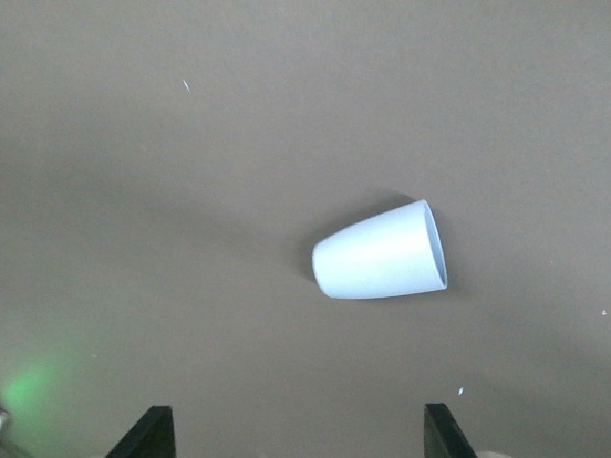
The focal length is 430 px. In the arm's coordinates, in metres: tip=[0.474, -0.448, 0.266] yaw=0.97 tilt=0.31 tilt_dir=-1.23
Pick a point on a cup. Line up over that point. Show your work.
Cup: at (386, 254)
Where the gripper would land: (361, 261)
Gap right in the picture ≈ 0.021 m
Gap up in the picture ≈ 0.008 m
Picture right, in the arm's axes = (cos(yaw), sin(yaw)) = (cos(0.97), sin(0.97)) = (0.565, 0.825)
Picture up, in the arm's axes = (-sin(yaw), cos(yaw)) = (-0.825, 0.565)
Move = gap right × picture right + gap up × picture up = 0.021 × (0.565, 0.825) + 0.008 × (-0.825, 0.565) = (0.005, 0.022) m
Target = tip + move = (0.474, -0.448) + (0.005, 0.022) = (0.479, -0.426) m
Length of the move = √(0.005² + 0.022²) = 0.023 m
Lined up to begin with (within 0.02 m)? 0.023 ≥ 0.02, so no
